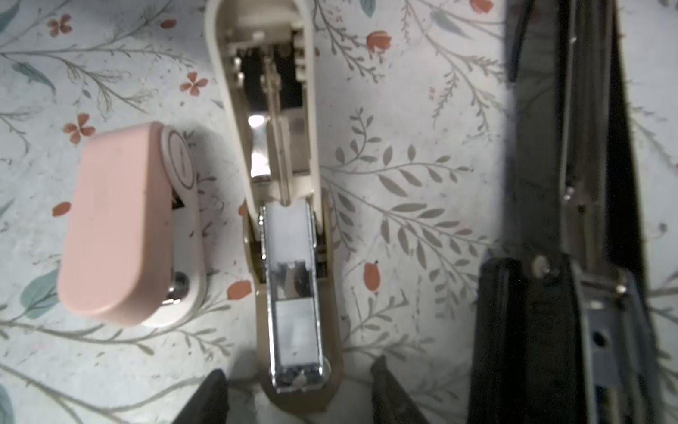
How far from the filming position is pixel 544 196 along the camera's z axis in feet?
0.331

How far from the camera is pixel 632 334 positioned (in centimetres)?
8.4

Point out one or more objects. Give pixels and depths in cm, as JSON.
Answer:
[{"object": "small pink plastic stapler", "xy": [125, 228], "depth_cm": 7.3}, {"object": "long black metal stapler", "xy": [564, 192], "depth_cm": 9.5}, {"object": "cream plastic stapler", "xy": [290, 259], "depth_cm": 8.9}]

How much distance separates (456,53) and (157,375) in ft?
0.573

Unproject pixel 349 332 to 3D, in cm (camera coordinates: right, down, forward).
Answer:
(0.3, 4.0, 10.3)

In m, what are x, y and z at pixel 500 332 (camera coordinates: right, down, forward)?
(0.049, 0.035, 0.098)

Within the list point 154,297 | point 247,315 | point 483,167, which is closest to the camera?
point 154,297

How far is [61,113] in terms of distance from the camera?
0.119 meters

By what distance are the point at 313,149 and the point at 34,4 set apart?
0.188m

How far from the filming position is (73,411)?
8.6 centimetres

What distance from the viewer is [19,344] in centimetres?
9.0

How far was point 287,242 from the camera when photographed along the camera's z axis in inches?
3.52

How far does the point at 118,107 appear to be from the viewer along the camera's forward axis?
122 millimetres

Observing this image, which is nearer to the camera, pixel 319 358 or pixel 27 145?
pixel 319 358

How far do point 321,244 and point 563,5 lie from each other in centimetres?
11.8

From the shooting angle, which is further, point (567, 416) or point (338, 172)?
point (338, 172)

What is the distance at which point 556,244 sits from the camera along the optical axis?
9.1 cm

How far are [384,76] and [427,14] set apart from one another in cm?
3.9
